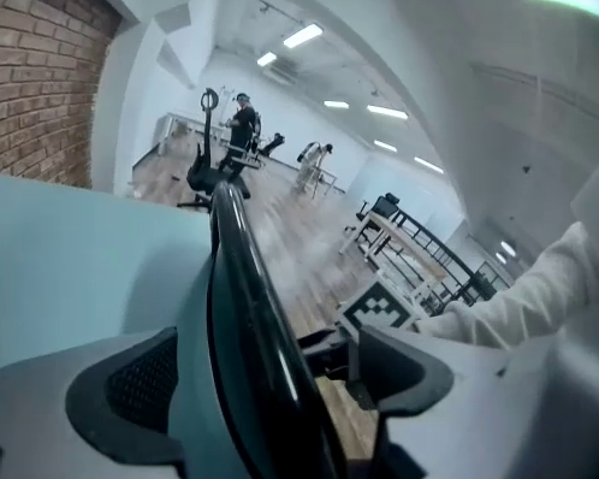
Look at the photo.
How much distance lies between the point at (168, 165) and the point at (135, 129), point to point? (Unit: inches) The distance is about 61.1 inches.
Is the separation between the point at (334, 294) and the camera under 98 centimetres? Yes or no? no
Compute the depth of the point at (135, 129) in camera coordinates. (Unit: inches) Looks like 38.6 inches.
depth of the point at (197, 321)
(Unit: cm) Depth: 24.8 centimetres.
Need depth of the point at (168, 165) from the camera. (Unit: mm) 2317 millimetres from the camera.
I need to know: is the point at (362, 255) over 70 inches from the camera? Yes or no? yes
